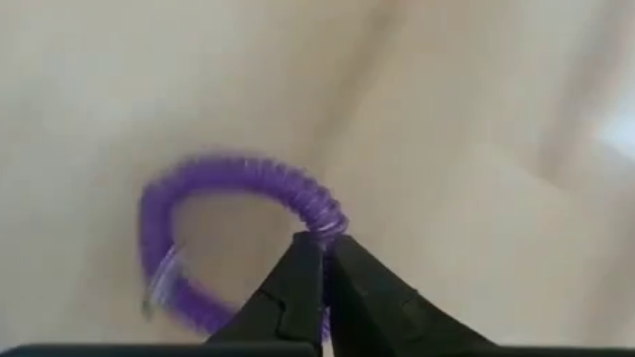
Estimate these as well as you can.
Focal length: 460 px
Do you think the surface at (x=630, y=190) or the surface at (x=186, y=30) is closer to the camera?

The surface at (x=186, y=30).

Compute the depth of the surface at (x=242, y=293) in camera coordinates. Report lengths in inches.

About 5.1 in from the camera.

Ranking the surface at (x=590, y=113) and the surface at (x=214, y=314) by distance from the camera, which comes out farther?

The more distant is the surface at (x=590, y=113).

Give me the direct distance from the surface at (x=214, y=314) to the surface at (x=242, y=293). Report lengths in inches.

~0.6 in

